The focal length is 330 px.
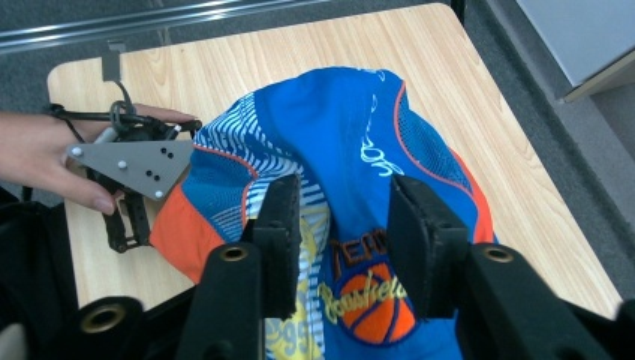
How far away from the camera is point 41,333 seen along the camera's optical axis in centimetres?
34.8

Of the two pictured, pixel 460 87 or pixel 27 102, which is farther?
pixel 27 102

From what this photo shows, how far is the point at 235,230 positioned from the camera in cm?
14.9

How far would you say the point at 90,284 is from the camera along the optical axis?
32.8cm

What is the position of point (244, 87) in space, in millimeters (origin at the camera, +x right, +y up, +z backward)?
(-96, 122, -433)

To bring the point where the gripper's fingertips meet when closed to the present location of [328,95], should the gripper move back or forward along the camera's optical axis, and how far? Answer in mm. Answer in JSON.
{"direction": "forward", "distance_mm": 20}

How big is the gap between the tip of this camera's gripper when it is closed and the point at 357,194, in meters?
0.008

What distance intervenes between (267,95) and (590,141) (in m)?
1.580

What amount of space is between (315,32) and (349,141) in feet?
1.326

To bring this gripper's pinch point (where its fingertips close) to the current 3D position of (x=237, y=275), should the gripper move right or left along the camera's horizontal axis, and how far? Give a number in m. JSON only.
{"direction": "left", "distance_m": 0.024}

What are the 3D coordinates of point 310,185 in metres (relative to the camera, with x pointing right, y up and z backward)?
(-0.002, -0.002, -0.128)

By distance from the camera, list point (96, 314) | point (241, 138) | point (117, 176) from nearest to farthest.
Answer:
point (96, 314) → point (241, 138) → point (117, 176)

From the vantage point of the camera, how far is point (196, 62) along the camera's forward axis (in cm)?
43.5

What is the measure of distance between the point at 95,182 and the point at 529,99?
150.8 centimetres

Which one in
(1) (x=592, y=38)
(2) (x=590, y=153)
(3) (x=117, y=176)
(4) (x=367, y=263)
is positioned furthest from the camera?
(2) (x=590, y=153)

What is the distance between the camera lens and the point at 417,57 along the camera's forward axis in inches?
19.58

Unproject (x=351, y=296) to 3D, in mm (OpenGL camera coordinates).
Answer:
(11, -39, -108)

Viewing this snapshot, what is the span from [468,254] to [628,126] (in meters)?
1.784

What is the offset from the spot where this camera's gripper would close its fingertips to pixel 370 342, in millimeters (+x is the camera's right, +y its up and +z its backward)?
(10, -51, -1)

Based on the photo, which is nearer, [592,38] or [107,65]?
[107,65]

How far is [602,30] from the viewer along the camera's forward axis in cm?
112.5

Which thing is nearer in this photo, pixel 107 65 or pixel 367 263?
pixel 367 263

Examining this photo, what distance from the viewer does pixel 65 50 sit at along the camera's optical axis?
1.138 metres

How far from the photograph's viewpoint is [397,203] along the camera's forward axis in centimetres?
8.6

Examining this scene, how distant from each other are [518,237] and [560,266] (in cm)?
6.3

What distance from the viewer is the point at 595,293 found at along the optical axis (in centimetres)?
41.0

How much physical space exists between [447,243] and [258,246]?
0.130 feet
